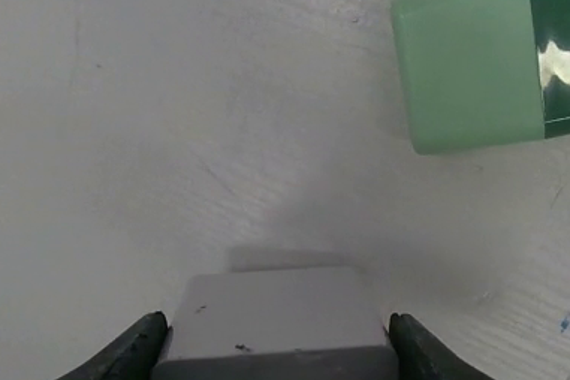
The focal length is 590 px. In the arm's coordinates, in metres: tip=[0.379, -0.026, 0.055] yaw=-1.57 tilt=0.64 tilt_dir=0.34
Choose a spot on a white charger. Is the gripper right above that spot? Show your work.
White charger: pixel (274, 371)
Spot straight below the gripper: (284, 324)
Gap right in the image ≈ 0.005 m
Gap up in the image ≈ -0.001 m
Image right, in the arm's axes = (cos(yaw), sin(yaw)) = (cos(-1.57), sin(-1.57)) = (0.001, -1.000)
Image up, in the arm's axes = (-sin(yaw), cos(yaw)) = (1.000, 0.001)
Move = gap right × image right + gap up × image up = 0.005 × (0.001, -1.000) + (-0.001) × (1.000, 0.001) = (-0.001, -0.005) m
Target = tip + move = (0.379, -0.026) + (-0.001, -0.005) = (0.378, -0.031) m
Length of the move = √((-0.001)² + (-0.005)²) = 0.005 m
Lined up (within 0.02 m)? 0.005 < 0.02, so yes
